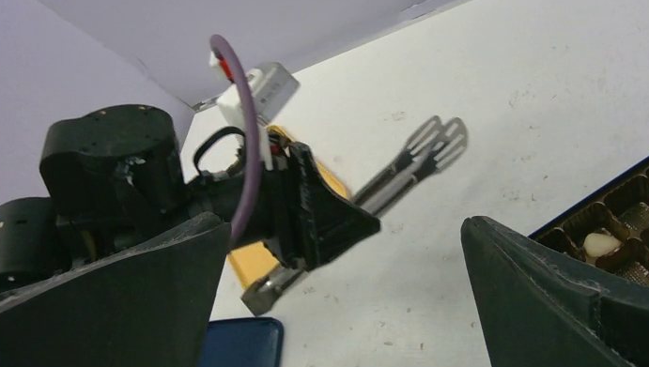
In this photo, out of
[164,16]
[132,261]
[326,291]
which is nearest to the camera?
[132,261]

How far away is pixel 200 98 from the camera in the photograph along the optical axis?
108.2cm

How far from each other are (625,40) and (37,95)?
1.000 metres

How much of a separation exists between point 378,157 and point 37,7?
0.777 metres

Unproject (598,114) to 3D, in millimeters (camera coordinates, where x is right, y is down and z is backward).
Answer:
(317, -79, -445)

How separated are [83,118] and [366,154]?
0.446m

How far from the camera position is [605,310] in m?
0.066

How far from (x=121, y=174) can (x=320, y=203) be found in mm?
144

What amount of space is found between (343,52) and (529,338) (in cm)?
79.3

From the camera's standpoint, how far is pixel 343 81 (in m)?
0.765

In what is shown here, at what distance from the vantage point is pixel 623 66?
0.453 m

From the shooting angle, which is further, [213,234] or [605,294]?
[213,234]

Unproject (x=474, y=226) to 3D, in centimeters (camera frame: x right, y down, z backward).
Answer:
(5.2, 1.5, -13.7)

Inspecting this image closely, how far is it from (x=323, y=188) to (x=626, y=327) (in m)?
0.264

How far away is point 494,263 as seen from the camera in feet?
0.383

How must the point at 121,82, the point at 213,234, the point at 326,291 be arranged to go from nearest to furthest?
the point at 213,234 → the point at 326,291 → the point at 121,82

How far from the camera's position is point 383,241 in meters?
0.543

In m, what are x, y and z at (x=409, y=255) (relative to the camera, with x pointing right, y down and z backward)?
(0.108, 0.091, -0.511)

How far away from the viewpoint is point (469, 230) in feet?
0.471

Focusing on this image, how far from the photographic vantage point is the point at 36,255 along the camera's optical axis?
0.830 ft

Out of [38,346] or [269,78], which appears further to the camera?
[269,78]

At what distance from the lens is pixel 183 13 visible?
84.3 cm

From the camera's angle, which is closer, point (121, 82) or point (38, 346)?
point (38, 346)
